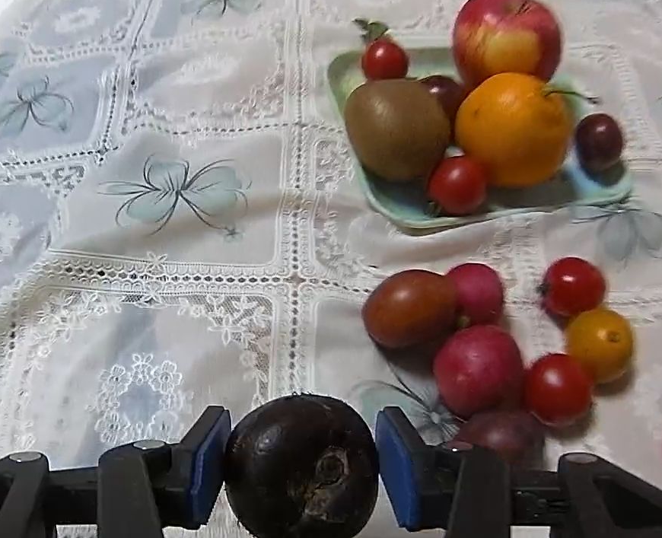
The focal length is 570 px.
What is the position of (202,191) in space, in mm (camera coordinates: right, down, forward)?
(-67, -41, 291)

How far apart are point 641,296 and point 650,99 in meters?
0.199

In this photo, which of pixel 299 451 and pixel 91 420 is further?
pixel 91 420

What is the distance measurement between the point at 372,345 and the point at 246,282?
6.6 cm

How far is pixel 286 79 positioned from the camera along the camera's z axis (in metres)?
0.363

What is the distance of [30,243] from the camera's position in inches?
11.62

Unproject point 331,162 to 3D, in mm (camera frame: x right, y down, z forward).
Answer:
(0, -62, 327)

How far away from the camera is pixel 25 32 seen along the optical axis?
19.35 inches

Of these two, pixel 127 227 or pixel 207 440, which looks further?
pixel 127 227

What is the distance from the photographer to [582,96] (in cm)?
39.1

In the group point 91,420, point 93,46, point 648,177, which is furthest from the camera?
point 93,46

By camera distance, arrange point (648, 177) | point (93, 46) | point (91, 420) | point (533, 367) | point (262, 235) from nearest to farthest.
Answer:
1. point (91, 420)
2. point (533, 367)
3. point (262, 235)
4. point (648, 177)
5. point (93, 46)

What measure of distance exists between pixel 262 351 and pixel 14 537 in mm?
187

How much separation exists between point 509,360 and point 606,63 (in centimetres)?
31.1

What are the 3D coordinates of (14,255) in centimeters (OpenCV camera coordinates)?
(-18.2, -0.9, 29.1)

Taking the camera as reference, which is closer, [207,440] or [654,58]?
[207,440]

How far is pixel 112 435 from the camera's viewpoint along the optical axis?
22.1cm

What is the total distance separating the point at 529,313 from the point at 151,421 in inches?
7.77

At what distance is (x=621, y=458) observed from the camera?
0.795ft

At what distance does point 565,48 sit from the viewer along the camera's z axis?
0.425m

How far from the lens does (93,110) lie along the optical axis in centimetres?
35.7

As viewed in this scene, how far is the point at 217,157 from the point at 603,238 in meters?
0.234

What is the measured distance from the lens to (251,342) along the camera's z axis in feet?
0.824
